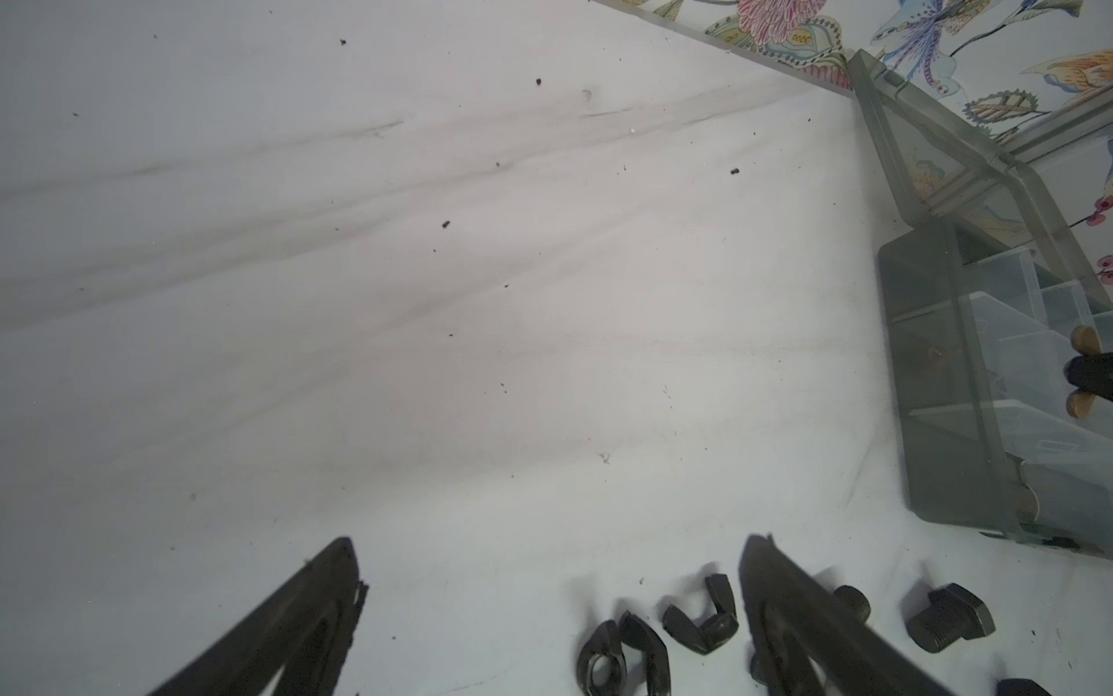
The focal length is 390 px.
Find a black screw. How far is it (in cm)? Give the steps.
Position in the image: (950, 614)
Edges: (906, 630), (985, 604)
Apparent size = √((985 − 906)² + (630 − 604)²) = 83 px
Physical size ≈ 4.5 cm
Distance from the camera = focal length × physical size / apparent size = 390 × 4.5 / 83 = 21.1 cm
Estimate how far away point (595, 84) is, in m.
0.243
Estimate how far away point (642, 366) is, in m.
0.203
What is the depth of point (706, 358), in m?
0.219
